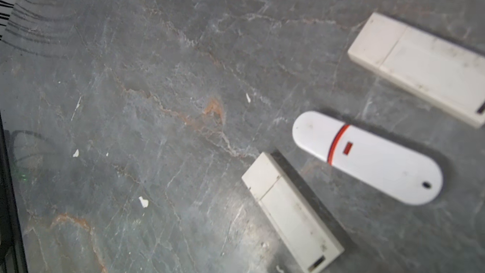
- How wide should I open the fingers to get around the white rectangular usb drive located at (313, 245)? (in cm)
= 1.9
- How big is the white rectangular usb drive located at (313, 245) along its longest side? (in cm)
= 5.5
